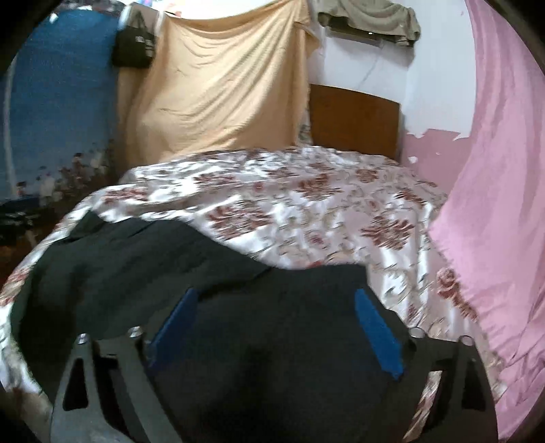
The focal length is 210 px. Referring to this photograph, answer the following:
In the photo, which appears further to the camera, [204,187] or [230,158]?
[230,158]

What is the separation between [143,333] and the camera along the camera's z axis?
67 mm

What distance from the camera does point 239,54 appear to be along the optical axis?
102.7 cm

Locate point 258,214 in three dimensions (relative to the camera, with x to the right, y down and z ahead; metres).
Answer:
(-0.038, -0.040, 0.531)

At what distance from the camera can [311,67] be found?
121.8 centimetres

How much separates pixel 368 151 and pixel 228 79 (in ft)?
3.639

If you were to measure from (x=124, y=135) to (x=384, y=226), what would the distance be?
1.537 meters

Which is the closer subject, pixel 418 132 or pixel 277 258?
pixel 277 258

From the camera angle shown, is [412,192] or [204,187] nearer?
[204,187]

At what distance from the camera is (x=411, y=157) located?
120.0 cm

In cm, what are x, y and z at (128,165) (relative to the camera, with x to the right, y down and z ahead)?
(-97.8, -44.1, 112.4)

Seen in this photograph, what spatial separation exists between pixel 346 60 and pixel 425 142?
2.813 feet

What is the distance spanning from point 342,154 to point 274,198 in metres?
0.875

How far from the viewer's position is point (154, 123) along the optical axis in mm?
966

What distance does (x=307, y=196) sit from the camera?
0.641m

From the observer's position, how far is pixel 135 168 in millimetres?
614

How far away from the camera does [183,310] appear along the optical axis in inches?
3.80
